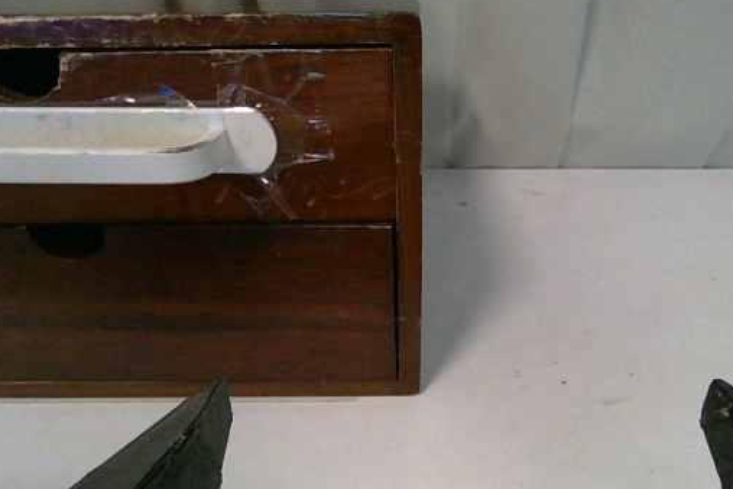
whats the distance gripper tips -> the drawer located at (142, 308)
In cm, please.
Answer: 25.6cm
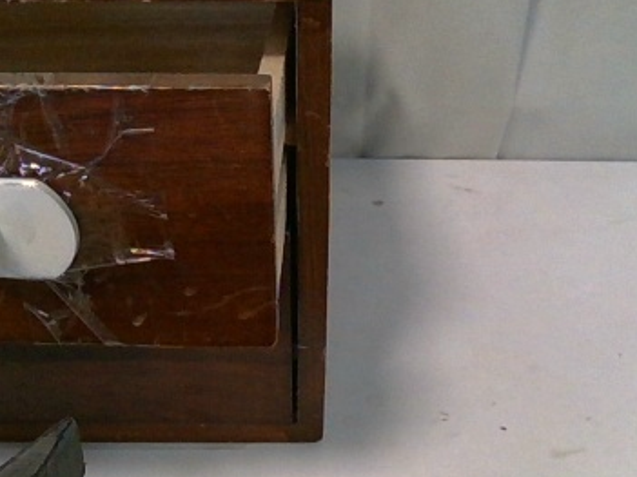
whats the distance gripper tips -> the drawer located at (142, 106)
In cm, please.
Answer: 10.9cm
